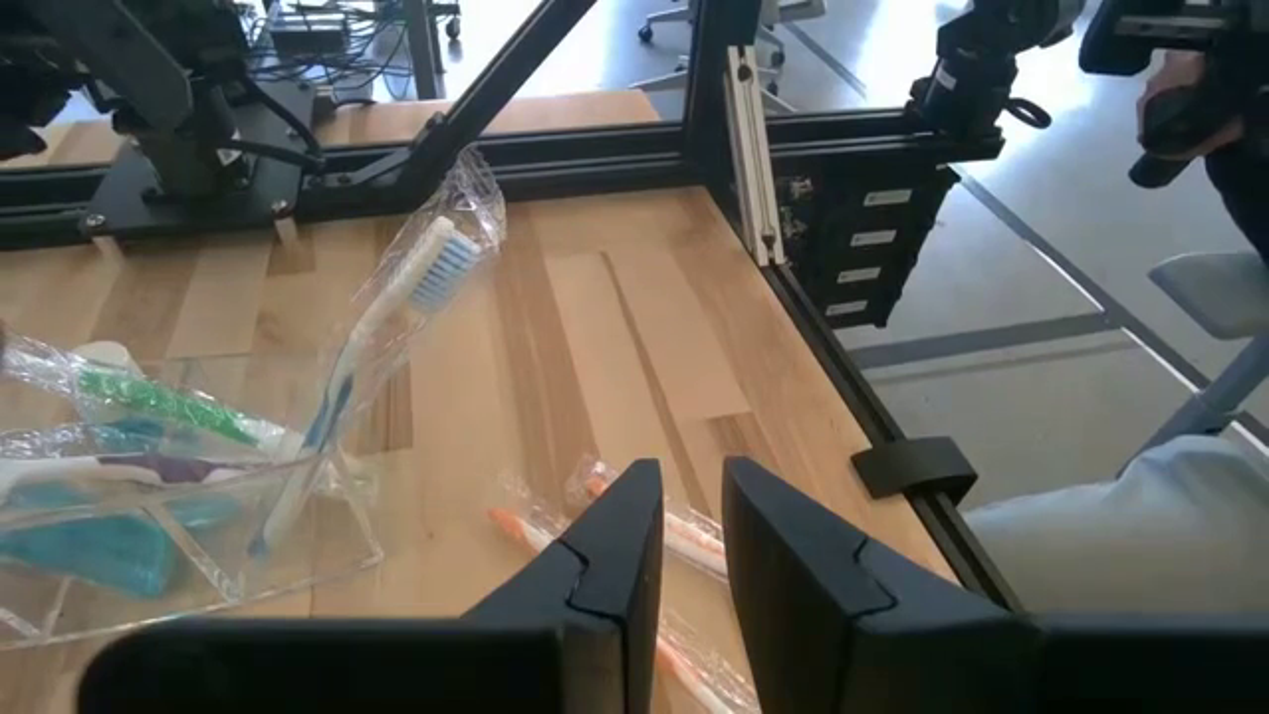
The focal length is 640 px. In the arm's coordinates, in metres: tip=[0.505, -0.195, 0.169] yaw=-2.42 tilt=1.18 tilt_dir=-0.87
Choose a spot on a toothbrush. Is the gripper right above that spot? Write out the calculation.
Toothbrush: pixel (443, 256)
Going straight down, the gripper lands: below the picture
Offset right in the picture ≈ -0.065 m
Offset up in the picture ≈ 0.087 m
Picture right, in the arm's axes = (cos(yaw), sin(yaw)) = (cos(-2.42), sin(-2.42)) = (-0.751, -0.661)
Picture up, in the arm's axes = (-sin(yaw), cos(yaw)) = (0.661, -0.751)
Move = offset right × picture right + offset up × picture up = -0.065 × (-0.751, -0.661) + 0.087 × (0.661, -0.751) = (0.106, -0.022) m
Target = tip + move = (0.505, -0.195) + (0.106, -0.022) = (0.611, -0.217) m
Distance to move = √(0.106² + (-0.022)²) = 0.108 m
Lined up (within 0.02 m)? 0.108 ≥ 0.02, so no
